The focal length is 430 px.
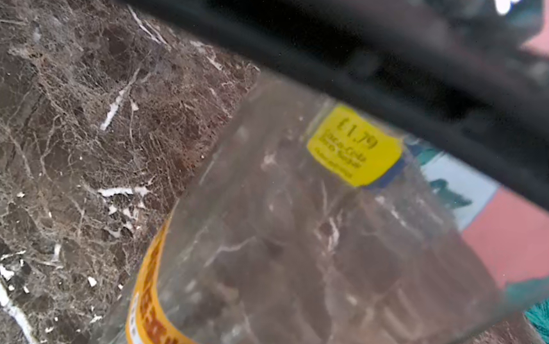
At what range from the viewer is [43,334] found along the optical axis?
0.745 ft

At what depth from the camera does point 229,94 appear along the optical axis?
43.1cm

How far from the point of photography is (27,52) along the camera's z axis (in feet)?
1.032

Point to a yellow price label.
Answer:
(352, 146)

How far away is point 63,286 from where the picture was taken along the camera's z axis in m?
0.245

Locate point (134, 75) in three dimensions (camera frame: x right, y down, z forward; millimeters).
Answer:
(-127, -81, 370)

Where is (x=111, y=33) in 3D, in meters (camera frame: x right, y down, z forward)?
(-0.154, -0.121, 0.380)

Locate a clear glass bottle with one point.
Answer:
[303, 264]

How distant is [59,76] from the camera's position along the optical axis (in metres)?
0.321

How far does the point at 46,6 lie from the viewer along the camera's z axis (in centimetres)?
35.0

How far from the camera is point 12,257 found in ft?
0.773

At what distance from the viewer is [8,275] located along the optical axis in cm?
23.0
